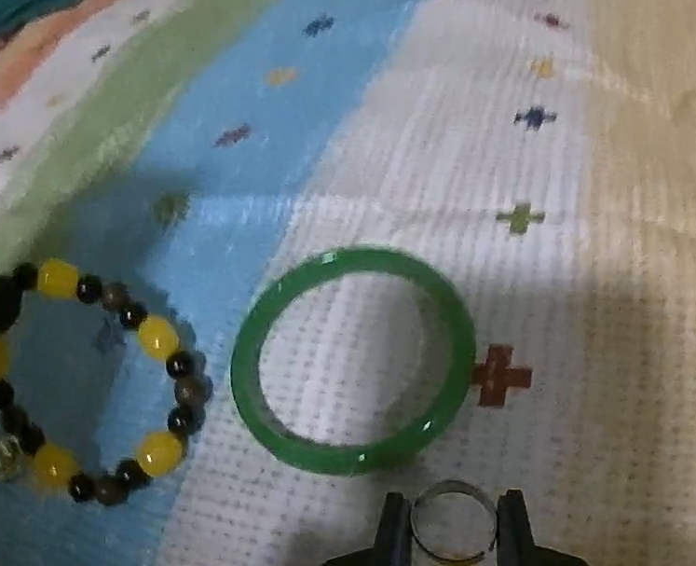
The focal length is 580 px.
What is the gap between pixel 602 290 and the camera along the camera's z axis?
0.161 meters

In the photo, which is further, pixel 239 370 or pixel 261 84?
pixel 261 84

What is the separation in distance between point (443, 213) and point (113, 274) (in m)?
0.134

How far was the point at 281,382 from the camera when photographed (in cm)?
16.8

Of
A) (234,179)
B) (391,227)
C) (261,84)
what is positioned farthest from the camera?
(261,84)

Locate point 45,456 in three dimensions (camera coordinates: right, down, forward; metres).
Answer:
(-0.097, 0.048, 0.155)

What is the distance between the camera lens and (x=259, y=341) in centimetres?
17.9

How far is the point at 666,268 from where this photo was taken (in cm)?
16.1

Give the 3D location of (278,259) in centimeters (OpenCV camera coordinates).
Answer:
(-2.5, -0.9, 20.2)

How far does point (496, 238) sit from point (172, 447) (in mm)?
121

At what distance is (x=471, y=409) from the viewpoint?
0.485 ft

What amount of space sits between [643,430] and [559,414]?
0.023m

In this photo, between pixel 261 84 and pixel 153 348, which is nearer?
pixel 153 348

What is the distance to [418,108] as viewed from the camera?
0.803 feet

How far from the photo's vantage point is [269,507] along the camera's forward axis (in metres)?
0.145

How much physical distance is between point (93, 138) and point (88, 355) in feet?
0.540

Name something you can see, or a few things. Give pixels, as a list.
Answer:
- green bangle (354, 359)
- small silver ring (454, 528)

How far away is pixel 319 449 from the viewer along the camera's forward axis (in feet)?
0.496
